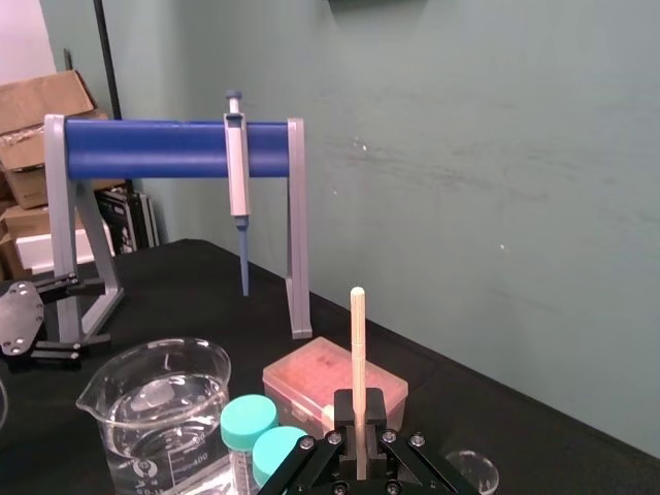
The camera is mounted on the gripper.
**camera to the spot at (355, 189) distance pls
Round it.**
Approximately 90 cm.

**The spot at (310, 199) to the spot at (355, 189), how far? Round it.**
Approximately 15 cm.

**what is distance between the spot at (476, 269) and the spot at (47, 18)
Round it.**
Approximately 249 cm.

**Which is the closer of the two, the spot at (47, 18) or the spot at (310, 199)?**
The spot at (310, 199).

**Which lies at a shorter distance from the camera: the spot at (348, 223) or the spot at (484, 72)?**
The spot at (484, 72).

**Tell me the distance from the camera to the spot at (122, 395). Round it.**
Approximately 30 cm.

**Where along the depth axis is the spot at (476, 269), counting from the camera? Round it.**
Approximately 75 cm.

**What is the direct line distance between the spot at (348, 223) and the spot at (122, 395)? Round it.**
Approximately 70 cm.

